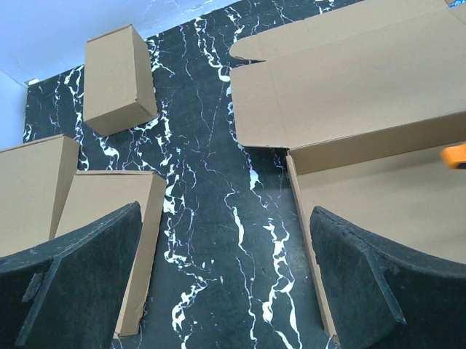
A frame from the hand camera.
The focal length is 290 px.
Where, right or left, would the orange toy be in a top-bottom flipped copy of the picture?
right
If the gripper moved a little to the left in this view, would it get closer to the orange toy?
no
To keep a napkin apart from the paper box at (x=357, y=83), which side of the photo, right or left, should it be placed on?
left
